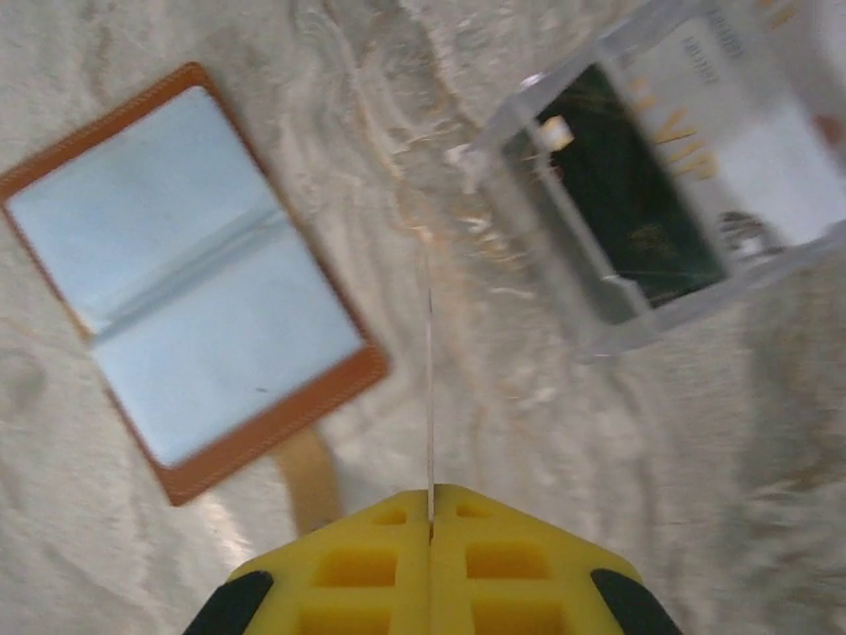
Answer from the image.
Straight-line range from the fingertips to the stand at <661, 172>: 5.7 inches.
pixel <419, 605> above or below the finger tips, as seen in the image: Below.
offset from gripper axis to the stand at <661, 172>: 3.2 inches to the right, then 1.6 inches up.
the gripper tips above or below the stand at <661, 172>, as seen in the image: Below.
